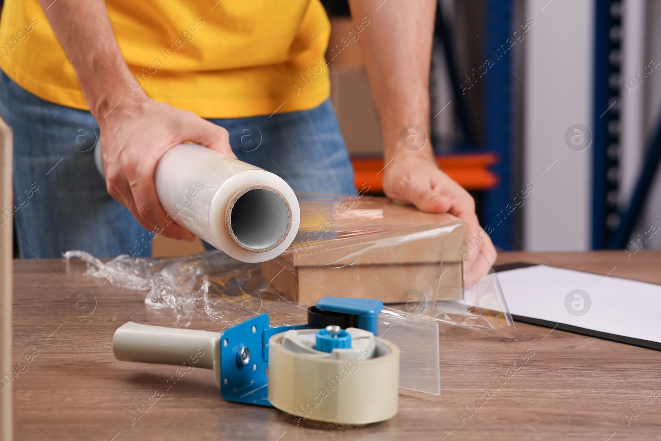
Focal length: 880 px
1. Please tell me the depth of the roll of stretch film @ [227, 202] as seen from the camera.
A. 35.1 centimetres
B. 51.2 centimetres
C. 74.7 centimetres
C. 74.7 centimetres
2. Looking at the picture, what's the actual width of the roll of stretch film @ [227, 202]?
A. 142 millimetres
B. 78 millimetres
B. 78 millimetres
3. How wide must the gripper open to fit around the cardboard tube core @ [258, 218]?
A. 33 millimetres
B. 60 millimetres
B. 60 millimetres
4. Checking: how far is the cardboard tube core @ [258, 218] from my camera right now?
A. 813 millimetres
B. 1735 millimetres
A. 813 millimetres
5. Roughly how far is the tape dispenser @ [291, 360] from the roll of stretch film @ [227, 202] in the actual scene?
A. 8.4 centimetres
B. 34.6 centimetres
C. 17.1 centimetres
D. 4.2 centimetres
C. 17.1 centimetres
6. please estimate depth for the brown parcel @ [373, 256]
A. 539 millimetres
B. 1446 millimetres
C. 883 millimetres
C. 883 millimetres
